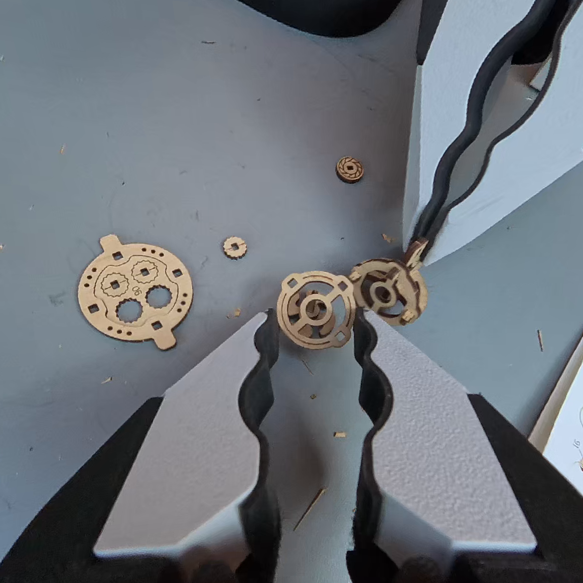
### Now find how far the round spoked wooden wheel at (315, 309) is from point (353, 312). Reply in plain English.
Looks like 1.6 centimetres.

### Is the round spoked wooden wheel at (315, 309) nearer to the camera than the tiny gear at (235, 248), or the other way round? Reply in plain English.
The round spoked wooden wheel.

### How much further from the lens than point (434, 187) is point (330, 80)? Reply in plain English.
Close to 7.5 centimetres.

